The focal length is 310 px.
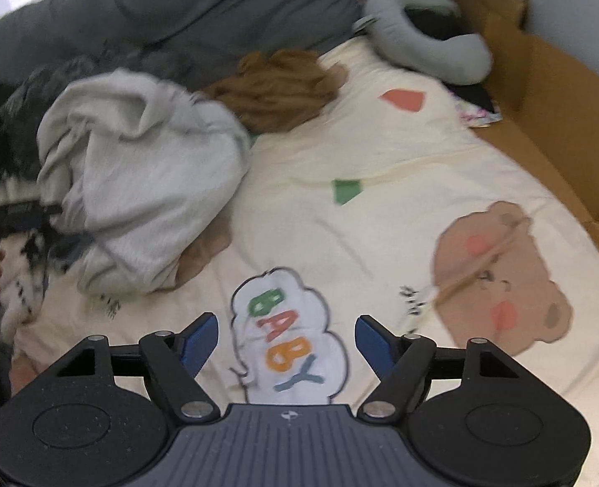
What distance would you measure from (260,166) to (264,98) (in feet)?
0.400

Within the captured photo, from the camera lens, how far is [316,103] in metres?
0.491

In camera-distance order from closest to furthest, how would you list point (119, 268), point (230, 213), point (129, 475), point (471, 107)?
point (129, 475), point (119, 268), point (230, 213), point (471, 107)

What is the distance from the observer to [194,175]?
392mm

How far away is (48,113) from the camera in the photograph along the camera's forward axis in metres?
0.335

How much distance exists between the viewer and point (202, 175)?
39.3cm

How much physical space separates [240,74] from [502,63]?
57.0 cm

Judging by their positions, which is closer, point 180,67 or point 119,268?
point 119,268

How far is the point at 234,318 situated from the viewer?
33.2 centimetres

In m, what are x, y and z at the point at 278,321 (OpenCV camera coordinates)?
(-0.022, 0.083, 0.323)

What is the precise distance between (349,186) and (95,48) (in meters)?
0.613

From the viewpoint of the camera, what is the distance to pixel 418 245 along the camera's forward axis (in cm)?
35.4

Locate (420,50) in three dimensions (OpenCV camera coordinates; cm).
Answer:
(22.6, -35.8, 46.3)

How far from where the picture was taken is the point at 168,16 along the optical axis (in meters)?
0.473

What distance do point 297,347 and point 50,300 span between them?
39.7 cm

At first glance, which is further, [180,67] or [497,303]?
[180,67]

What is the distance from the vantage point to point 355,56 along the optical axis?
0.561m

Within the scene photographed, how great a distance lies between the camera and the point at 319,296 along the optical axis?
1.098 ft

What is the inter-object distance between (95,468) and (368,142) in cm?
49.7

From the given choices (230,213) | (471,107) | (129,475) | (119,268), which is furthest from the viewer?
(471,107)

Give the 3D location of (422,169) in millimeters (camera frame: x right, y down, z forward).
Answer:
(182, -110, 426)

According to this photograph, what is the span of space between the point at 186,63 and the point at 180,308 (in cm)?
50.3

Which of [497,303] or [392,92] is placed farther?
[392,92]
